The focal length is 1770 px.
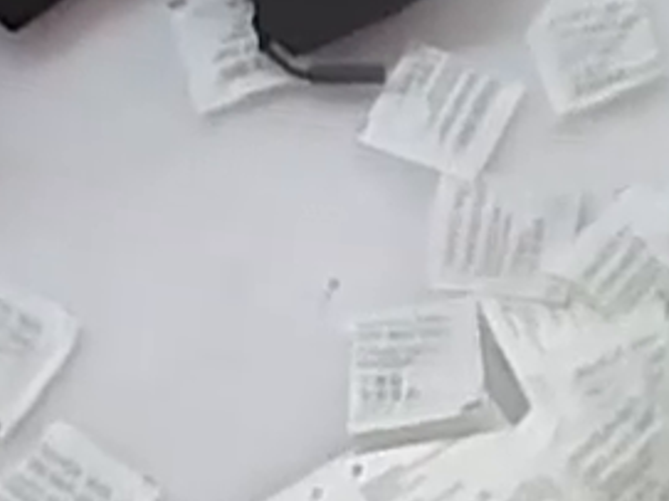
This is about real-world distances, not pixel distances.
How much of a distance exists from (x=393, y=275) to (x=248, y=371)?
0.051 meters

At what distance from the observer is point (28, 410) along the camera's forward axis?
512mm

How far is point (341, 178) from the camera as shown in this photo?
534 mm

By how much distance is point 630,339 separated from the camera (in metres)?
0.498

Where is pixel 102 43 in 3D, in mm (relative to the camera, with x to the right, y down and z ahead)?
(-72, -65, 559)

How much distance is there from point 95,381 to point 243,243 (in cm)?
6.0

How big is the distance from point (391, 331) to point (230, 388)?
4.9cm

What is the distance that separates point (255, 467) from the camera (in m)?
0.498

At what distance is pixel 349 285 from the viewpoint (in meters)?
0.519

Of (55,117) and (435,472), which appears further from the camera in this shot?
(55,117)

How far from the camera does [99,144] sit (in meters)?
0.544

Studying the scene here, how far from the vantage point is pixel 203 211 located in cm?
53.2

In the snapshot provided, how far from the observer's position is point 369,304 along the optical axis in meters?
0.515

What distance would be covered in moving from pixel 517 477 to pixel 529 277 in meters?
0.060

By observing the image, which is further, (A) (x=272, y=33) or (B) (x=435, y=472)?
(A) (x=272, y=33)

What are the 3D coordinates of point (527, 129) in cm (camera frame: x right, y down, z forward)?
(5.9, -3.7, 53.8)

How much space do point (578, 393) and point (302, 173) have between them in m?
0.108

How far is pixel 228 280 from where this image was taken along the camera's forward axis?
52.3cm

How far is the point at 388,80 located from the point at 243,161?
0.051 meters

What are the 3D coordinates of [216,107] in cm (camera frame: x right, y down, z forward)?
(-3.6, -4.4, 54.6)
